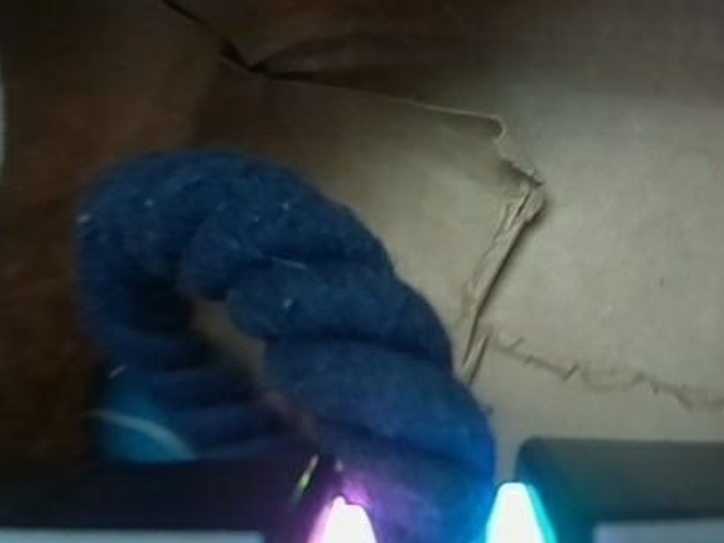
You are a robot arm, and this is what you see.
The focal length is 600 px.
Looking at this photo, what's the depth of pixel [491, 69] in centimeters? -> 16.1
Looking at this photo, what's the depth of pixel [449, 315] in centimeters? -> 16.0
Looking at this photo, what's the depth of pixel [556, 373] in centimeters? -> 15.0
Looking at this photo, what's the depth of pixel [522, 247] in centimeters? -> 15.7
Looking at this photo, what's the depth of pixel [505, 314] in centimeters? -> 15.6
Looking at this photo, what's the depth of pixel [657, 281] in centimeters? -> 14.4
